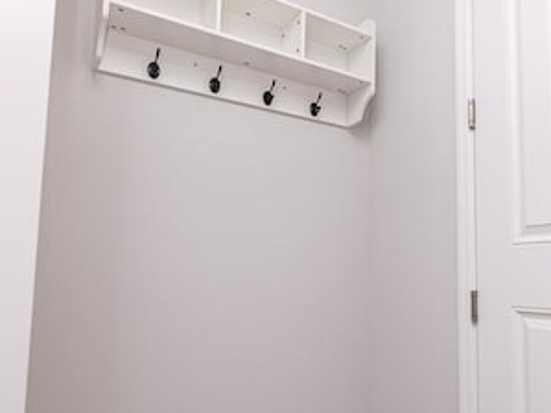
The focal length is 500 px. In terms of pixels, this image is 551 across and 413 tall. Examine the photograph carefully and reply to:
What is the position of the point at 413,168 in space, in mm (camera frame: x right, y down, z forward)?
(519, -139, 1773)

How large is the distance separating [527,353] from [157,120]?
1334 millimetres

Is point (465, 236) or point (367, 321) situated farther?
point (367, 321)

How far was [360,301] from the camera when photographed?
1.97 meters

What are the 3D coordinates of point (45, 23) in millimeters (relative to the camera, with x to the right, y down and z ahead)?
(-448, -370, 1143)

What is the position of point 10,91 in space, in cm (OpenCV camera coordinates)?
(-49, -22, 110)

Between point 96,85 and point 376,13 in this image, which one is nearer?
point 96,85

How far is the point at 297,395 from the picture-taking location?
1.81 m

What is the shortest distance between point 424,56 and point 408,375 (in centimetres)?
117

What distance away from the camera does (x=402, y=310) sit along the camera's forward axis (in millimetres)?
1775

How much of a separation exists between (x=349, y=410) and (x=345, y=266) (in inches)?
22.0

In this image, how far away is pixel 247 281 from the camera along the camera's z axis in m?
1.78

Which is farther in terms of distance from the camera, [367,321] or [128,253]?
[367,321]

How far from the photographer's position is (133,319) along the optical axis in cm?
161

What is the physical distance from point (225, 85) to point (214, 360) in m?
0.93

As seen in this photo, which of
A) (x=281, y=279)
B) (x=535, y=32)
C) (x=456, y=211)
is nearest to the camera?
(x=535, y=32)

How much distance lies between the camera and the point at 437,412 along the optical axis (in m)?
1.55

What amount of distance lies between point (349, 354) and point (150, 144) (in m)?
1.05

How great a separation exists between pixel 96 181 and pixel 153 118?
0.26 metres

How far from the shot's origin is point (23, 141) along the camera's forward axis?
1093mm

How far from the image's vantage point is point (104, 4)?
155 cm

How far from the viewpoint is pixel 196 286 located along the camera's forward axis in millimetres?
1705

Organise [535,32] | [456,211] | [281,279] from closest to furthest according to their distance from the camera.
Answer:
[535,32], [456,211], [281,279]
